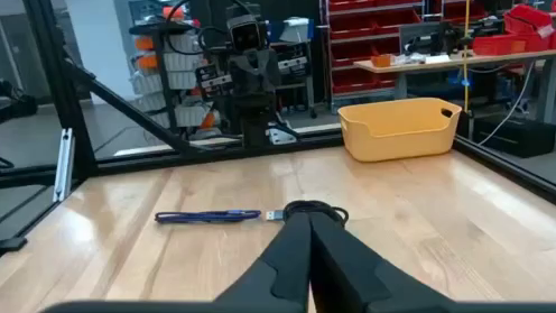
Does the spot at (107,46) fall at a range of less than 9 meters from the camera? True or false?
True
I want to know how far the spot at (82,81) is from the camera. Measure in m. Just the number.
0.676
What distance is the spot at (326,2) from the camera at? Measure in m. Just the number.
4.139
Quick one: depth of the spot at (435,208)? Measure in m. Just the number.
0.471
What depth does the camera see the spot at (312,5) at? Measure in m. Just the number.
4.242
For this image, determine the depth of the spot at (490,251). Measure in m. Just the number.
0.375
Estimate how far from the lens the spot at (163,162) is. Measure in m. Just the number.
0.737
